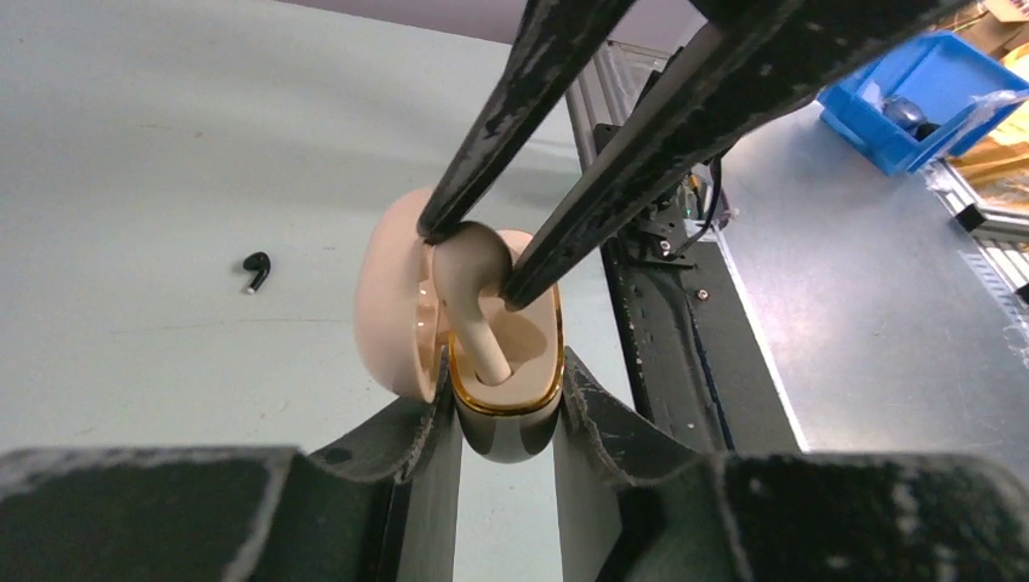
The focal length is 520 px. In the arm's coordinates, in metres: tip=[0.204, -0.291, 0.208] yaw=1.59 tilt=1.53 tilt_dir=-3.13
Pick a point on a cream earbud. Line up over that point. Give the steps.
Cream earbud: pixel (473, 254)
Going straight down, the gripper lands at: (447, 530)
Offset right in the picture ≈ -0.018 m (measured parallel to the ground, though from here the point appears right of the landing spot)
Offset up in the picture ≈ -0.014 m (measured parallel to the ground, though from here the point appears above the landing spot)
Picture right, in the arm's axes = (cos(yaw), sin(yaw)) = (cos(1.59), sin(1.59)) = (-0.019, 1.000)
Picture up, in the arm's axes = (-sin(yaw), cos(yaw)) = (-1.000, -0.019)
Move = offset right × picture right + offset up × picture up = -0.018 × (-0.019, 1.000) + (-0.014) × (-1.000, -0.019) = (0.014, -0.018) m
Target = tip + move = (0.204, -0.291) + (0.014, -0.018) = (0.218, -0.309) m
Distance to move = √(0.014² + (-0.018)²) = 0.023 m
Lined up before the move (within 0.02 m)? 0.023 ≥ 0.02, so no
